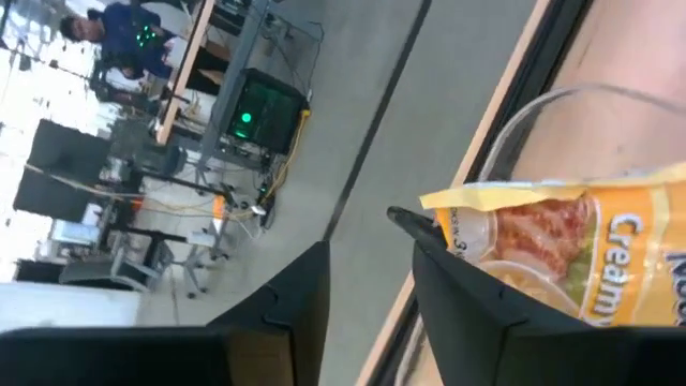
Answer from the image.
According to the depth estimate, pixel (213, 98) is 2.74 meters from the camera.
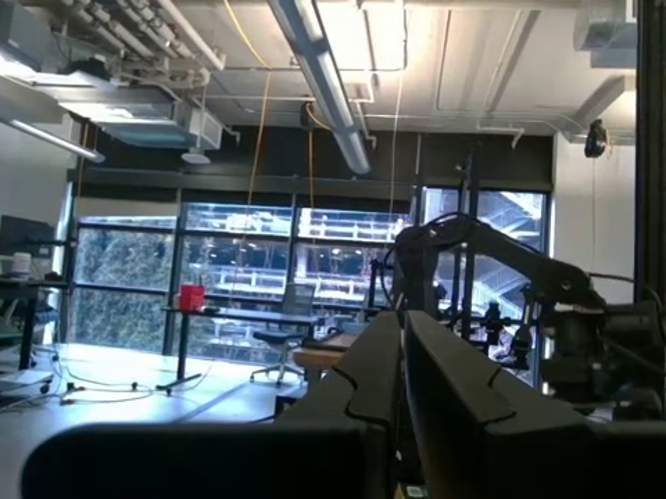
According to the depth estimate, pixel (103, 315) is 5.33 meters from the camera.
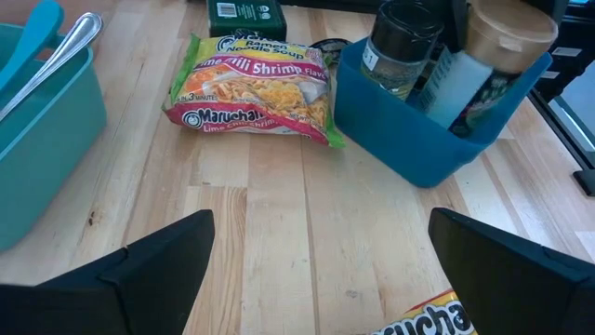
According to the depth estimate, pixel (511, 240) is 0.08 meters from the camera.
